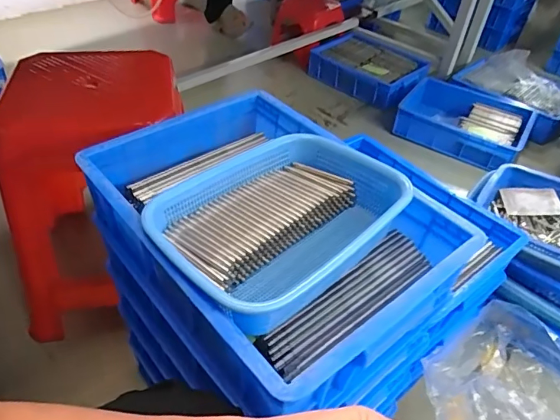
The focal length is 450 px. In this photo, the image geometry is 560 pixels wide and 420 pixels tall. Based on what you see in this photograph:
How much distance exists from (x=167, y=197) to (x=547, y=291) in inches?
29.64

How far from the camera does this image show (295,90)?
5.831 feet

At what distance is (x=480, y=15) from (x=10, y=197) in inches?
67.44

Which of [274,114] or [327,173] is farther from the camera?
[274,114]

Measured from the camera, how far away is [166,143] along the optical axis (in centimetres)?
62.2

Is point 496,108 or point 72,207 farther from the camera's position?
point 496,108

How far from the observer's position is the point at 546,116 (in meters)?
1.55

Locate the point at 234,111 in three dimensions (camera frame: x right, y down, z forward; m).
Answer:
(-0.068, -0.147, 0.673)

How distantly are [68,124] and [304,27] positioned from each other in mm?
1575

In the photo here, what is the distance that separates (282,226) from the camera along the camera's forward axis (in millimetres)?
529

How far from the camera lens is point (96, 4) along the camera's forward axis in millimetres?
1895

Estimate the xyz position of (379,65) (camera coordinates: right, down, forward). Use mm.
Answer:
(388, -566, 1771)

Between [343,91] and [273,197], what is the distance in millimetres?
1214

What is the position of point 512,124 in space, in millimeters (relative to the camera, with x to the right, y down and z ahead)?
(784, -288, 1545)

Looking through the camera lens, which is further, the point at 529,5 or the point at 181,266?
the point at 529,5

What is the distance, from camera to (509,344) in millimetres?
951

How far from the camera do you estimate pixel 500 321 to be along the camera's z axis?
0.96 m

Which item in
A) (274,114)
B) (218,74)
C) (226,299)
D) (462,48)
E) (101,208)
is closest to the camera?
(226,299)

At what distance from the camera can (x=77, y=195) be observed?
1.08 metres

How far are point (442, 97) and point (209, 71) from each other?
833 millimetres

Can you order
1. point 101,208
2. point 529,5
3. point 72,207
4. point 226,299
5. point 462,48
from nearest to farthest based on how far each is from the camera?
point 226,299 → point 101,208 → point 72,207 → point 462,48 → point 529,5

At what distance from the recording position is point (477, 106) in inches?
61.89

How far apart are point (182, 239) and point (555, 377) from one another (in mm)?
807
